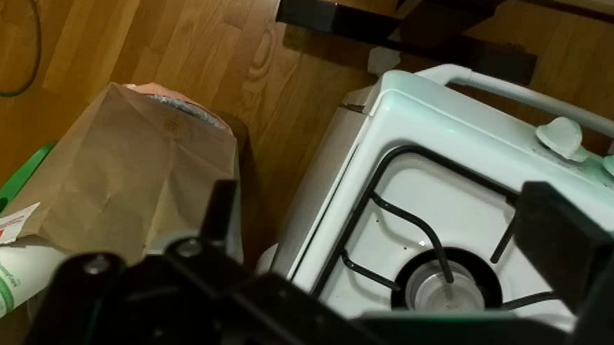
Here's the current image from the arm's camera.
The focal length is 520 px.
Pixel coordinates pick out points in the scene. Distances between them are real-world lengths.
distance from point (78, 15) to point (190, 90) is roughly 38 centimetres
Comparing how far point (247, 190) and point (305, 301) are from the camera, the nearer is point (305, 301).
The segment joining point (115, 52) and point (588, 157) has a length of 125 centimetres.
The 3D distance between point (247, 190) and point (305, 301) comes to 137 centimetres.
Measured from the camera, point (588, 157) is 52 centimetres away.
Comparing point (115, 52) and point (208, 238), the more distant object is point (115, 52).
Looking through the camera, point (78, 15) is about 141 centimetres away.
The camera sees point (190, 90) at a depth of 142 centimetres.
